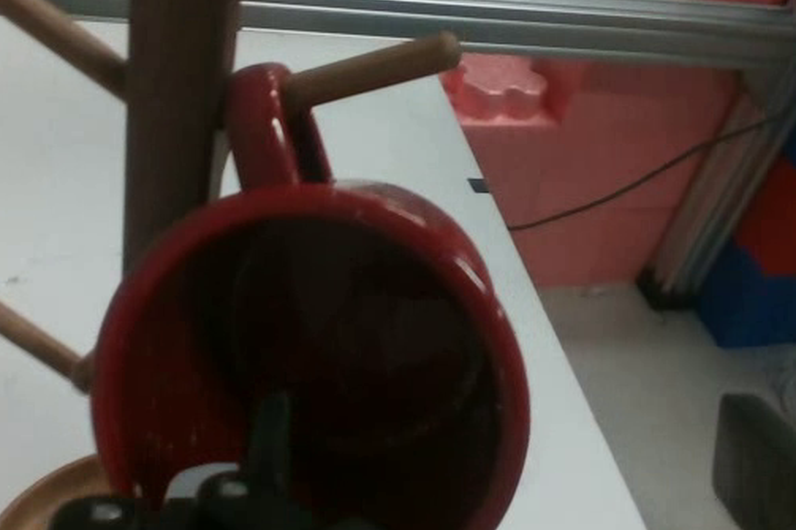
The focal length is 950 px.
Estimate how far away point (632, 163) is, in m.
1.30
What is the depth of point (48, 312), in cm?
54.3
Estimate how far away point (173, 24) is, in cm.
21.2
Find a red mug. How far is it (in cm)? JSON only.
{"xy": [310, 285], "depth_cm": 27.6}
